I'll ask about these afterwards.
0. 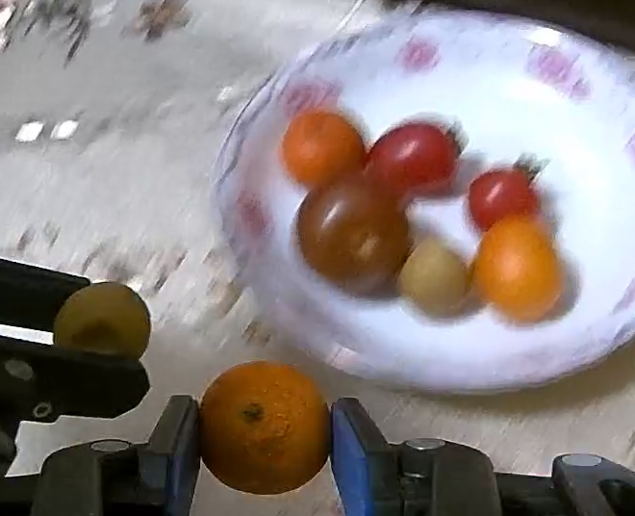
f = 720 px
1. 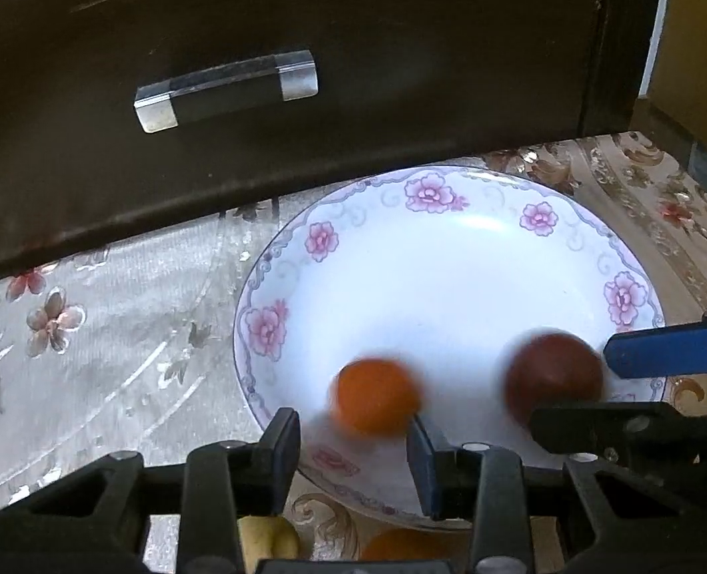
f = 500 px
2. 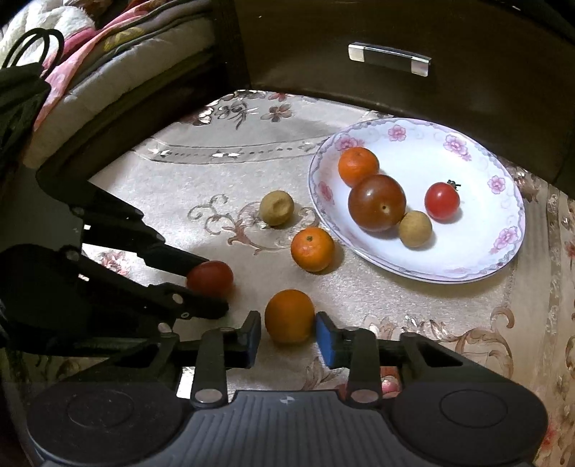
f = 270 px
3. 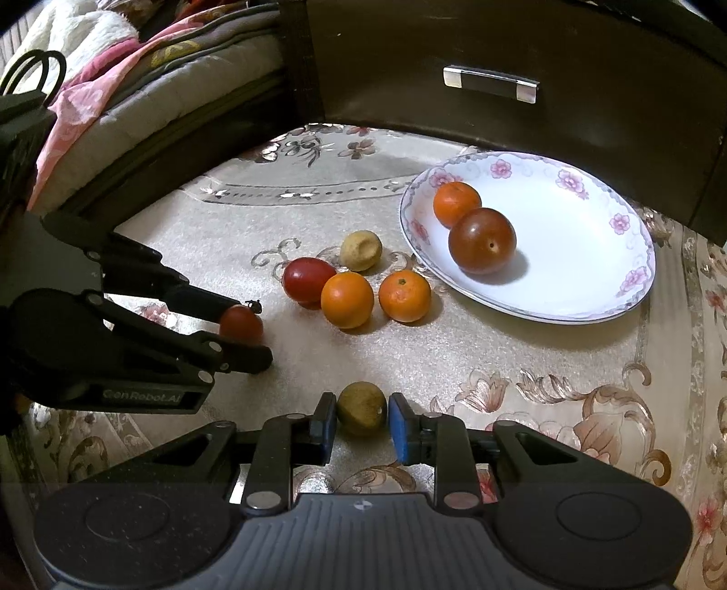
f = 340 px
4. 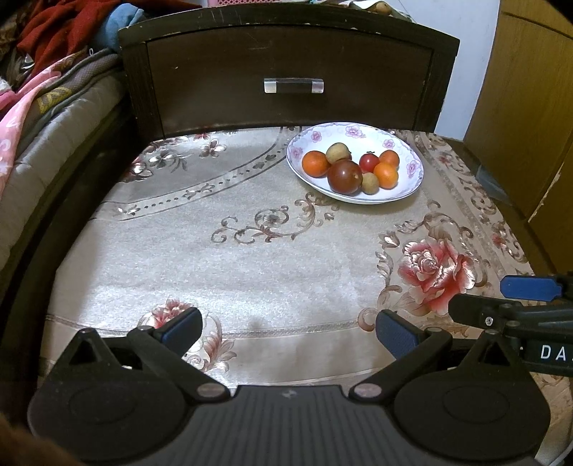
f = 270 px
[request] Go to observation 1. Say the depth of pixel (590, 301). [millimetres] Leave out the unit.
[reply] 217
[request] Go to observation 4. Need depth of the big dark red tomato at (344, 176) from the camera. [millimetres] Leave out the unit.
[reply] 292
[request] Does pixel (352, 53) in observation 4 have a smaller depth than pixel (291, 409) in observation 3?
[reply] No.
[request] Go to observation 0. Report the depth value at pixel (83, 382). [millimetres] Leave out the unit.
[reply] 137
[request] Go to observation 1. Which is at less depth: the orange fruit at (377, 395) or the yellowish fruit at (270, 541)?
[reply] yellowish fruit
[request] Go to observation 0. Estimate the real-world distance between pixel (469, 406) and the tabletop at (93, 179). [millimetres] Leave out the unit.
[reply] 198
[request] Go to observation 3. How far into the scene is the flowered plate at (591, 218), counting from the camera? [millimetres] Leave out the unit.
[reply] 215
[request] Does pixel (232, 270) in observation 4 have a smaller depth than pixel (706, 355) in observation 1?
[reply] No.
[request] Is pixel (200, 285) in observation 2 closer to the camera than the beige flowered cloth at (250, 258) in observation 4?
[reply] Yes.
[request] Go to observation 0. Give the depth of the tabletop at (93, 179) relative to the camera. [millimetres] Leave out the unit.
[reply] 321
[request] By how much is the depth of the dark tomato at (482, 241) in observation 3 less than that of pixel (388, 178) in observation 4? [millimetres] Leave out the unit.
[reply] 129
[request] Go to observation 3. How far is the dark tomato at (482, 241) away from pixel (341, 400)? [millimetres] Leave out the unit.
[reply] 117
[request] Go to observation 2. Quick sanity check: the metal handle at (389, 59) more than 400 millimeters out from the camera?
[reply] No.
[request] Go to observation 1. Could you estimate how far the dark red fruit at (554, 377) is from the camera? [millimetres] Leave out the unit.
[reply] 172
